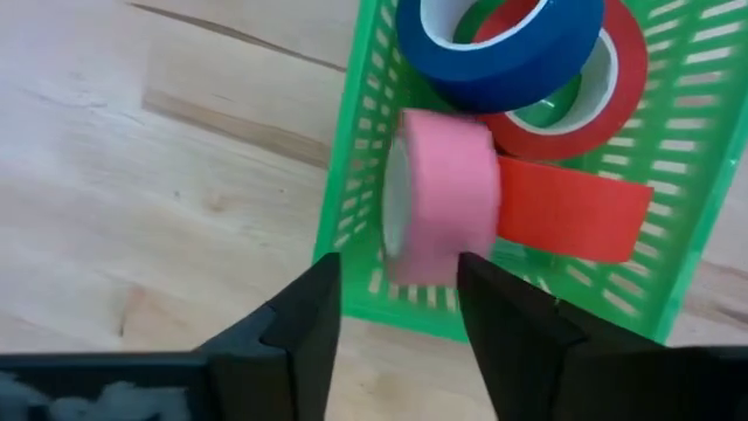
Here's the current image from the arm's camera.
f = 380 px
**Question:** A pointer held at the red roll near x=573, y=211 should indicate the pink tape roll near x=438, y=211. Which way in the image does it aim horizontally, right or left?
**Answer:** left

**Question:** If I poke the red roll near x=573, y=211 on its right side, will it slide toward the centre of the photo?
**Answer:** yes

